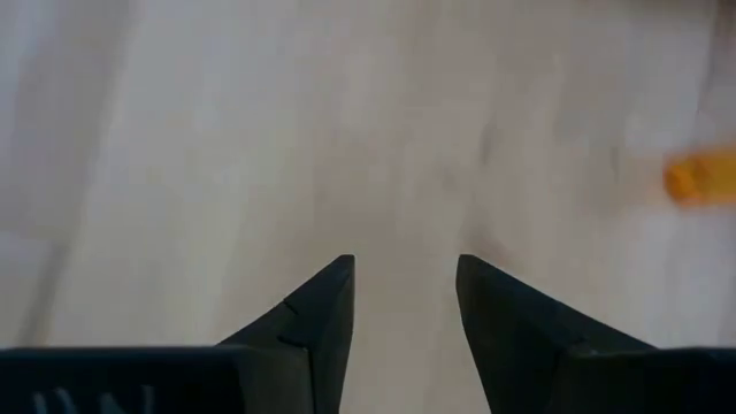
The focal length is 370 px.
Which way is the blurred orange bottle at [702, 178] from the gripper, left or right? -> With respect to the fingers, the blurred orange bottle at [702, 178] is located on the right.
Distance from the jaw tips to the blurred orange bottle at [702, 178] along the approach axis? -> Along the gripper's pointing direction, the blurred orange bottle at [702, 178] lies ahead of the fingertips by 125 millimeters.
